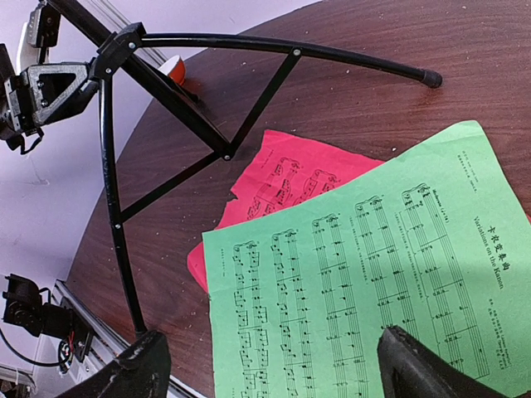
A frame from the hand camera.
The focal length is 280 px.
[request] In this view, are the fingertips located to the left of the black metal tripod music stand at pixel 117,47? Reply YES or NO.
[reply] NO
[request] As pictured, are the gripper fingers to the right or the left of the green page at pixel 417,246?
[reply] left
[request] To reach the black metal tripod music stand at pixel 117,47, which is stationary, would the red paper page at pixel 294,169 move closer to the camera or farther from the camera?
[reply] closer
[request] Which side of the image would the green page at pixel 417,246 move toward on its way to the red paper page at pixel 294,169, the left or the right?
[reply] left
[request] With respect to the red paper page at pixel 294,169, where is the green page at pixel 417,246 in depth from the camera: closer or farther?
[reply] closer
